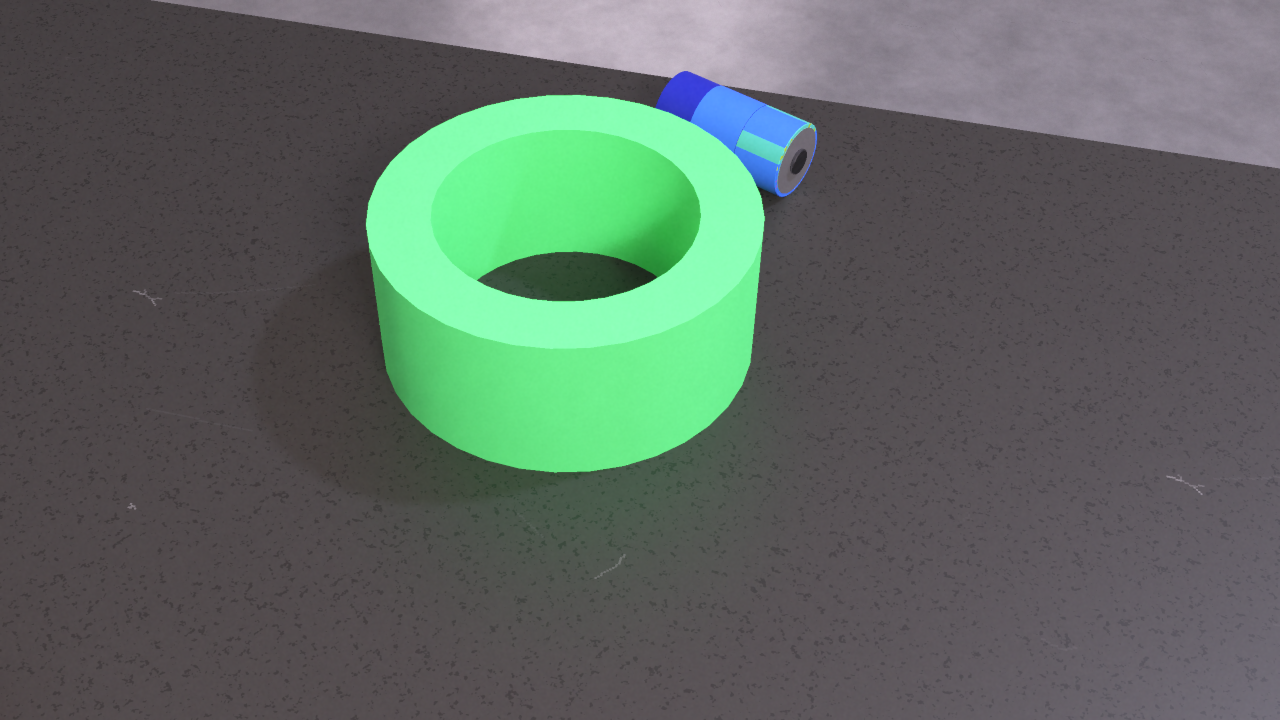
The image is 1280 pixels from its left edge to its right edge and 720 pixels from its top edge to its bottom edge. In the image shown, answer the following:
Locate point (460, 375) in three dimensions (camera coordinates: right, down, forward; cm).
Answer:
(-4.8, 0.4, 41.2)

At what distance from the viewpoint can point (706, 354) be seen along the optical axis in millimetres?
419

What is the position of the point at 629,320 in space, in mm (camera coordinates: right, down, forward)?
(-3, -10, 403)

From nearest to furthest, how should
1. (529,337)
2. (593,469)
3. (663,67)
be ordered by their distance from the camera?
(529,337) < (593,469) < (663,67)

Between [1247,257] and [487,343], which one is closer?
[487,343]

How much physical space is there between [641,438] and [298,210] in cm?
15.6

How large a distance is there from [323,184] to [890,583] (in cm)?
23.7

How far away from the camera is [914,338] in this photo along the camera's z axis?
1.541 ft

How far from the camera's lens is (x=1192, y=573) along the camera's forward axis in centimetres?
40.8

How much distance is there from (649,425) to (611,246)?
0.087 metres

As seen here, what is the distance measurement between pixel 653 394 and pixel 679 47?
1421 mm

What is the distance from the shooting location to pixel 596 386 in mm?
406

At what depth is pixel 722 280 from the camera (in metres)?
0.415

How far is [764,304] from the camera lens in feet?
1.573

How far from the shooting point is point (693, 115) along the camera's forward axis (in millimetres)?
513

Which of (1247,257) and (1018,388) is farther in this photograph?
(1247,257)

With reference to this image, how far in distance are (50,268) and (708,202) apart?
211 mm

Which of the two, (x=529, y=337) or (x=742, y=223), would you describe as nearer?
(x=529, y=337)

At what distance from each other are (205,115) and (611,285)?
0.168m

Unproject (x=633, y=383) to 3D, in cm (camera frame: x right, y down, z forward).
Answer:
(-0.2, 0.6, 40.9)

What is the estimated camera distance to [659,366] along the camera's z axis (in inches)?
16.09

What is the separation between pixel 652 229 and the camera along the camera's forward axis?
1.563ft

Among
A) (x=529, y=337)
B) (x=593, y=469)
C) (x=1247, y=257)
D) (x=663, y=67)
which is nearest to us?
(x=529, y=337)
